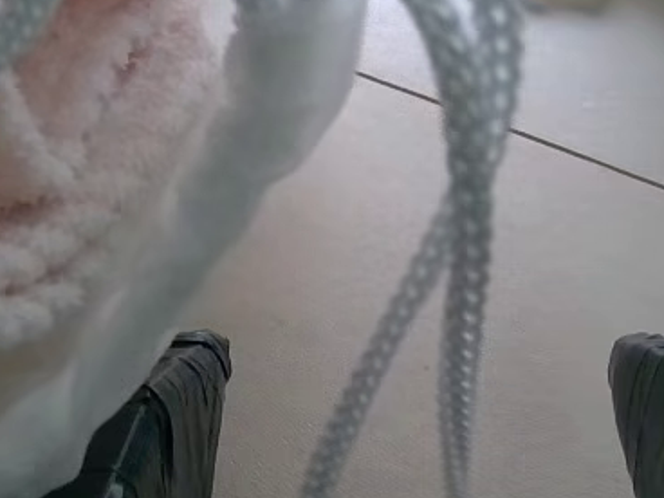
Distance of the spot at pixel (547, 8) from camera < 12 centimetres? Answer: no
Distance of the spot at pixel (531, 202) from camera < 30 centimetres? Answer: yes
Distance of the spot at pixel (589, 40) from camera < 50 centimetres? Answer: yes
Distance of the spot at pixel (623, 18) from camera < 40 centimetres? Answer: yes
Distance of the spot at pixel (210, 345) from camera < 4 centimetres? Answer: no
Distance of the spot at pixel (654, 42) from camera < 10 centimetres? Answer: no
